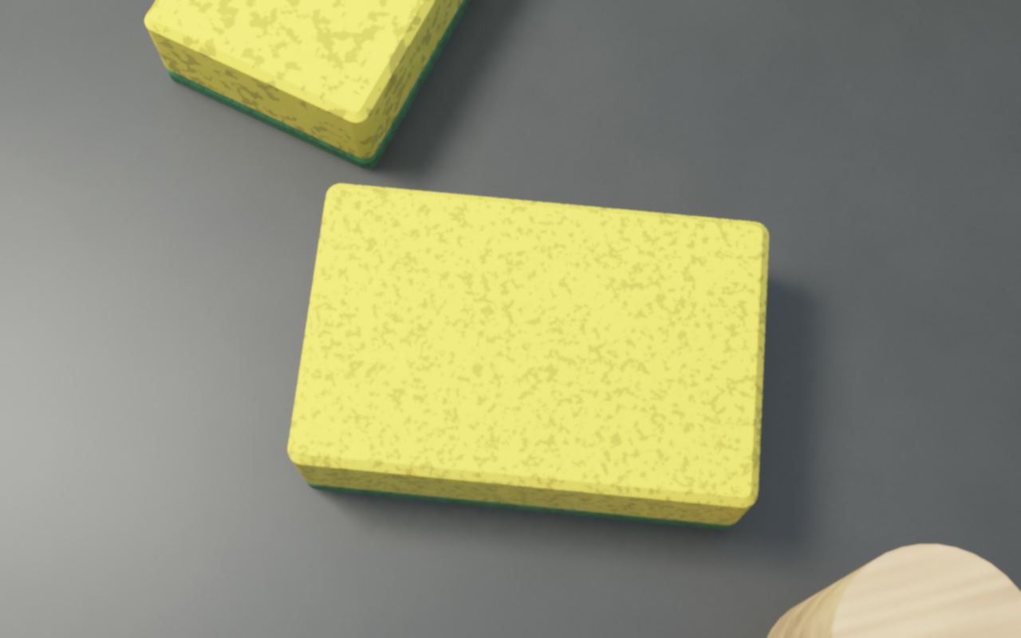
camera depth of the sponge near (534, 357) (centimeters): 34
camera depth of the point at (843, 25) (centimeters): 40
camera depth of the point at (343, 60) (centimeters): 36
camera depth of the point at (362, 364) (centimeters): 33
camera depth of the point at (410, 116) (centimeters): 39
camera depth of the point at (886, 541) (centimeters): 36
